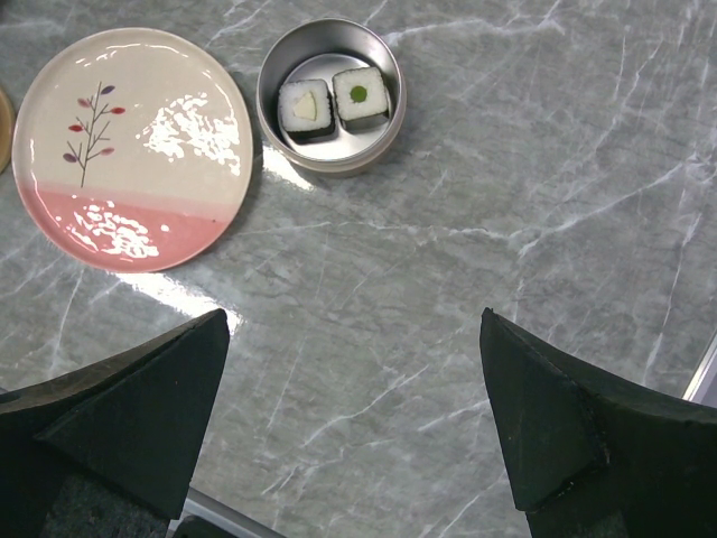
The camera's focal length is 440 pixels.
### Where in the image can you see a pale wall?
Not in view.

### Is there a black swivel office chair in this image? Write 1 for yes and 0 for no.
0

### Locate a plate and estimate the distance from the camera (inches).
(129, 146), 14.9 in

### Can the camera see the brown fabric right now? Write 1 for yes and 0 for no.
0

